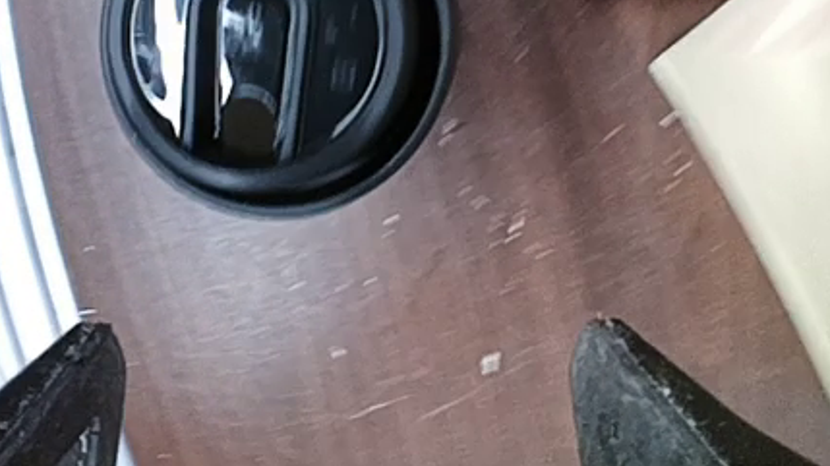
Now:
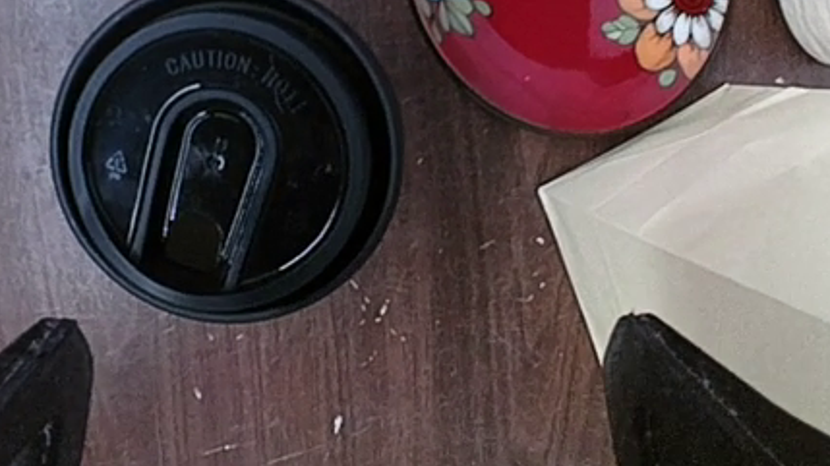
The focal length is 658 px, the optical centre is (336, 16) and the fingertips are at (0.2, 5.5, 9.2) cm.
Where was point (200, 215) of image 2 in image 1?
[248, 96]
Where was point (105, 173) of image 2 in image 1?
[147, 71]
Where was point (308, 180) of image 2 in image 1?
[346, 30]
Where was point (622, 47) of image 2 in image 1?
out of view
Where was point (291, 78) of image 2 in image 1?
out of view
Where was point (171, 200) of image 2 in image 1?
[217, 85]
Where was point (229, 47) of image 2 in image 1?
out of view
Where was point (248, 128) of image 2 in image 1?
out of view
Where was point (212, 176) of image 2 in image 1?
[251, 51]
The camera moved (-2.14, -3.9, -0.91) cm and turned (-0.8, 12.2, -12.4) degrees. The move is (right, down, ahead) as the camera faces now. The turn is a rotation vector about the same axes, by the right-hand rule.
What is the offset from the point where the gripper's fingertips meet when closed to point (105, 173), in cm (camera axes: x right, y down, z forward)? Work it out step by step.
Same point in image 1: (147, 71)
Lens distortion: noticeable, but triangulation still works here
Without the rotation = (147, 71) rotated by (0.8, -12.2, 12.4) degrees = (-23, 5)
Parallax in y = 5 − 173 = -168 px
Pixels from centre = 5 − 16 = -11 px
Depth = (focal length × move down − pixels from centre × move ahead) / parallax = (658 × (-3.9) − (-11) × (-0.91)) / (-168) = (-2566.2 − 10.01) / (-168) = -2576.21 / (-168) = 15.3 cm
Right of the camera ≈ -5.8 cm
Down from the camera ≈ 3.9 cm
Offset = (right, down, depth) − fingertips = (-5.8, 3.9, 15.3) − (0.2, 5.5, 9.2) = (-6.0, -1.6, 6.1) cm
Between the fingers? no
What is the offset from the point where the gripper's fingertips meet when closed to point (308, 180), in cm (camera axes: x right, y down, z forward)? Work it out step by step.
Same point in image 1: (346, 30)
Lens distortion: small
Without the rotation = (346, 30) rotated by (0.8, -12.2, 12.4) degrees = (203, 8)
Parallax in y = 8 − 180 = -172 px
Pixels from centre = 8 − 16 = -8 px
Depth = (focal length × move down − pixels from centre × move ahead) / parallax = (658 × (-3.9) − (-8) × (-0.91)) / (-172) = (-2566.2 − 7.28) / (-172) = -2573.48 / (-172) = 15.0 cm
Right of the camera = (x − centre x) × depth / focal length = (308 − 336) × 15.0 / 658 = -0.6 cm
Down from the camera = (y − centre y) × depth / focal length = (180 − 16) × 15.0 / 658 = 3.7 cm
Offset = (right, down, depth) − fingertips = (-0.6, 3.7, 15.0) − (0.2, 5.5, 9.2) = (-0.8, -1.8, 5.8) cm
Between the fingers? no
